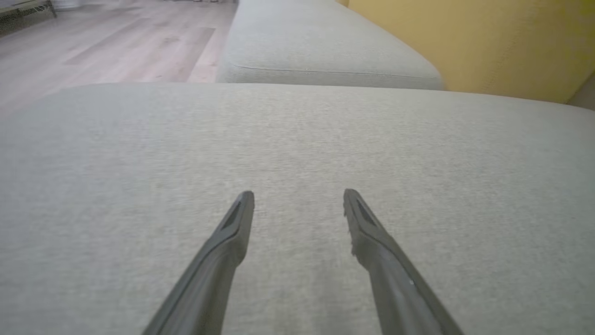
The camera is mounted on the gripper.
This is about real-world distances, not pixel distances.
The point at column 377, row 130 and the point at column 212, row 288 sit about 8.5 inches from each other.
The range from the camera to the point at column 212, row 288 is 2.5 inches.
As for the point at column 228, row 241 and the point at column 211, row 222, the farther away is the point at column 211, row 222.
Comparing the point at column 280, row 208 with the point at column 48, row 88, the nearer to the camera is the point at column 280, row 208.
From the look of it, the point at column 329, row 186 is 6.8 inches from the camera.
